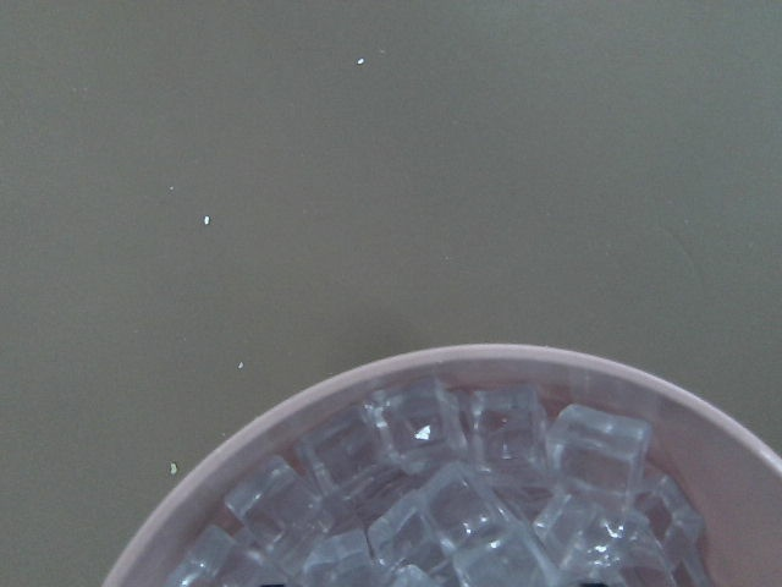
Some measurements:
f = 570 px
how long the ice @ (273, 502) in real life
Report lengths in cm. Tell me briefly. Somewhere around 2.7 centimeters.
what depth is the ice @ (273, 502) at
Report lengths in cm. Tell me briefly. Maybe 15.7 centimeters.
